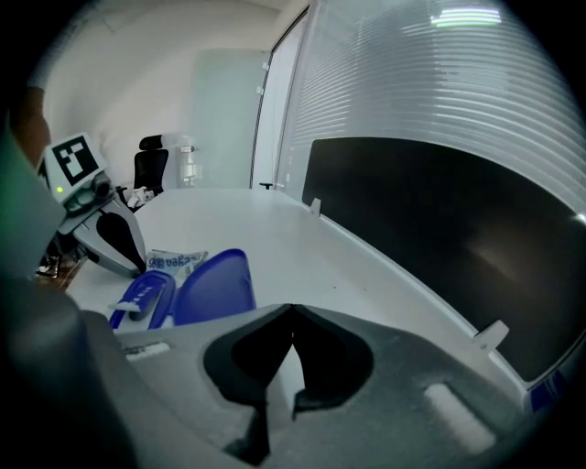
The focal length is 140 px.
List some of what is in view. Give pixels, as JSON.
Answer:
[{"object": "office chair", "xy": [151, 168]}, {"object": "lid", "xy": [215, 287]}]

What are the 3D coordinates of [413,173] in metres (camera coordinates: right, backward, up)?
(0.203, -0.184, 0.105)

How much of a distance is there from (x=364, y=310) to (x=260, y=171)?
5.701ft

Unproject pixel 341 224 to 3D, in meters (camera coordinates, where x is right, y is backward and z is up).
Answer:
(0.120, -0.355, 0.026)

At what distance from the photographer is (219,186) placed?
1439 mm

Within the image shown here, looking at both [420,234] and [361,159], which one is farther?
[361,159]

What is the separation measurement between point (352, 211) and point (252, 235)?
0.236 meters

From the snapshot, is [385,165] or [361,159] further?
[361,159]

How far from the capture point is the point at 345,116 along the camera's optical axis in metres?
0.331

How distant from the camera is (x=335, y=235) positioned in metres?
0.334

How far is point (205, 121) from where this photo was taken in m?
1.056

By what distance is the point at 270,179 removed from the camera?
1788mm

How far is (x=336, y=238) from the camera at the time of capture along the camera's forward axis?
1.062 ft

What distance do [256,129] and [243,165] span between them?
41.5cm

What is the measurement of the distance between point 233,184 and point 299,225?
144.0cm

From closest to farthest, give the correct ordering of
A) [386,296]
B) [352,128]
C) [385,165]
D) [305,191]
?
[386,296] < [385,165] < [352,128] < [305,191]

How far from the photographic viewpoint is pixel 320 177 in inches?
16.07

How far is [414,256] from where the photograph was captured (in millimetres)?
197
